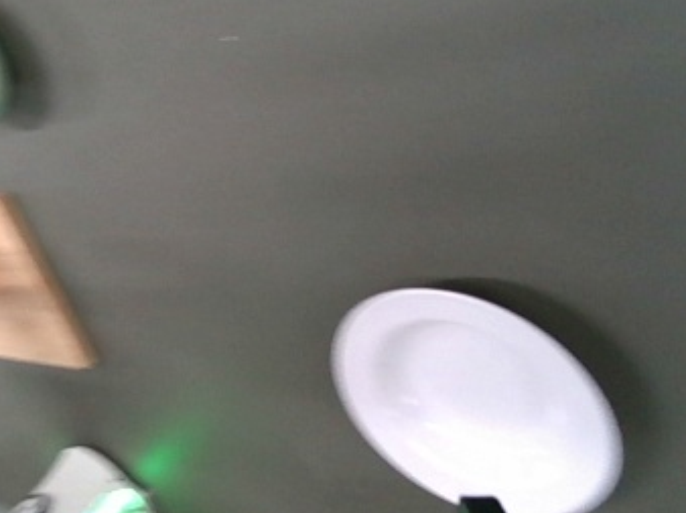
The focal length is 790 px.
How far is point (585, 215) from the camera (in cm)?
48.6
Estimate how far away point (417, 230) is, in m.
0.57
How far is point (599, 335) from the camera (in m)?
0.53
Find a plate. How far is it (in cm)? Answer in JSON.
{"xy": [463, 394], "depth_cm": 61.8}
